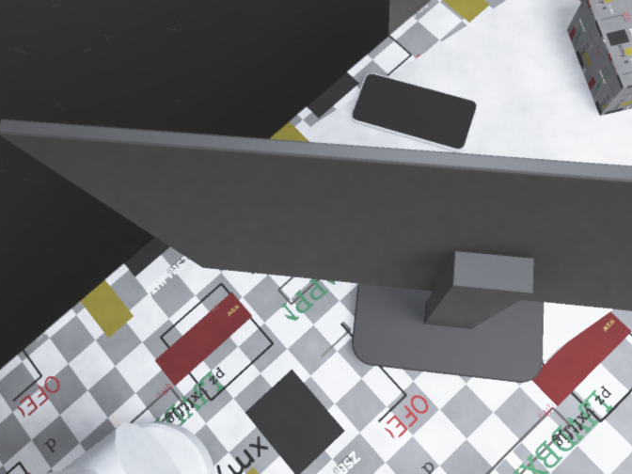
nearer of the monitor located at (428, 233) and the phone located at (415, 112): The monitor.
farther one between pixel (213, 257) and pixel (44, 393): Pixel (44, 393).
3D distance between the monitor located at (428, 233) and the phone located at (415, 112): 39.5 centimetres.
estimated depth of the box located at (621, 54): 64.6 centimetres.
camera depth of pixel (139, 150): 28.5 centimetres.
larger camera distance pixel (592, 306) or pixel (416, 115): Pixel (416, 115).
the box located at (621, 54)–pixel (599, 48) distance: 2.9 centimetres.
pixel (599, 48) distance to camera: 66.7 centimetres.
